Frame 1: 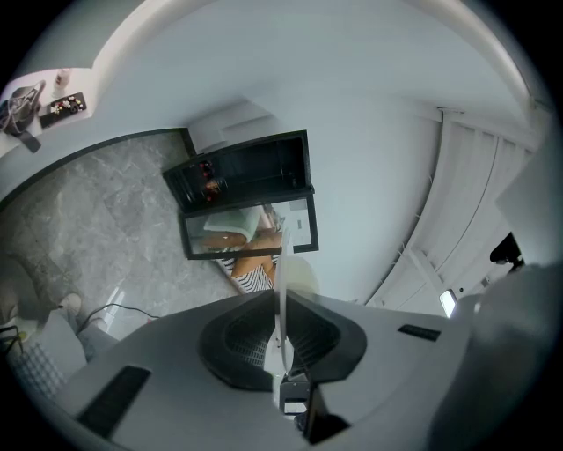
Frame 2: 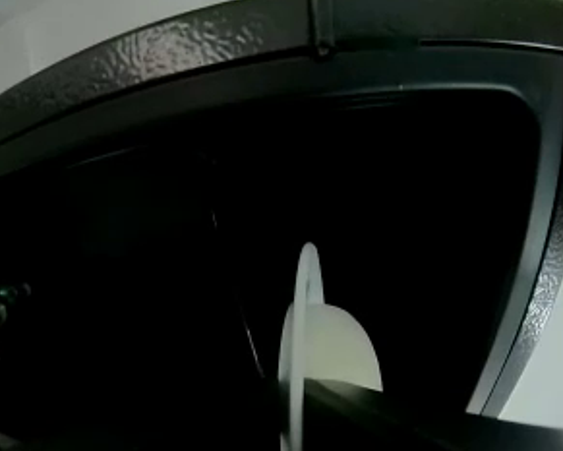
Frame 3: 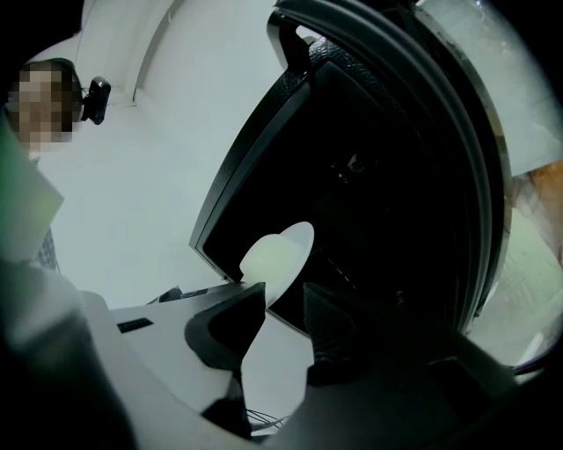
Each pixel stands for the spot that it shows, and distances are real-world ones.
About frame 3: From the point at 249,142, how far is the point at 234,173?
about 3.5 cm

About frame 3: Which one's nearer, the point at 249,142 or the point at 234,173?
the point at 249,142

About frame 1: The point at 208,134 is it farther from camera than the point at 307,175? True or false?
true

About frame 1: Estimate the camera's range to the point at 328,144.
about 101.5 cm

